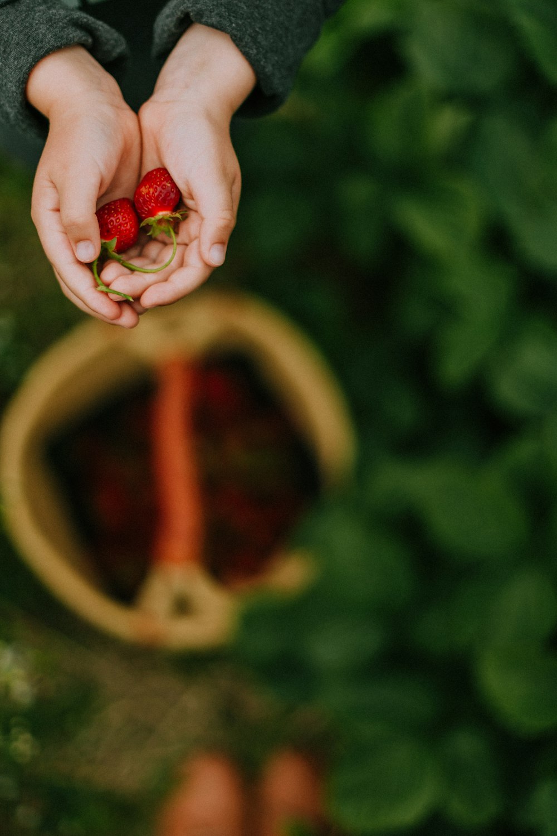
How long do you think the red strawberry near (157,200) is?

3.0cm

Grasp planning: width of the red strawberry near (157,200)?

2.1cm

how far away is the red strawberry near (157,200) from the camera in this shot

41.8cm

